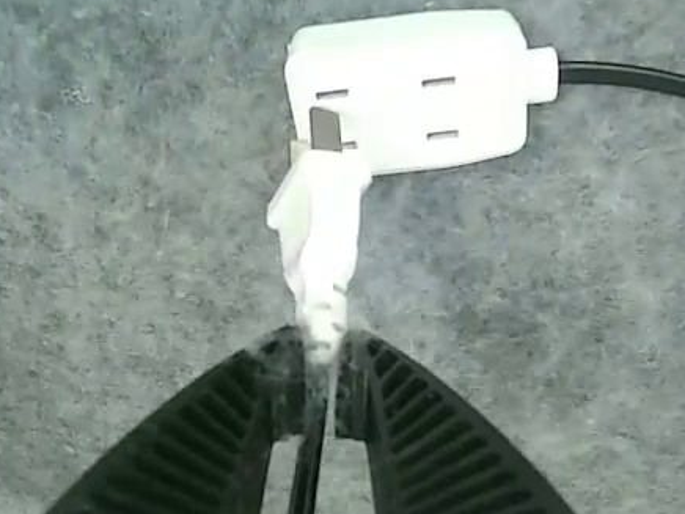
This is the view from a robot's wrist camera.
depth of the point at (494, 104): 14 centimeters
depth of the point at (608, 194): 17 centimeters
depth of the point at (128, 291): 21 centimeters
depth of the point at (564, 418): 21 centimeters
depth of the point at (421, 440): 10 centimeters
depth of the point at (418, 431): 10 centimeters
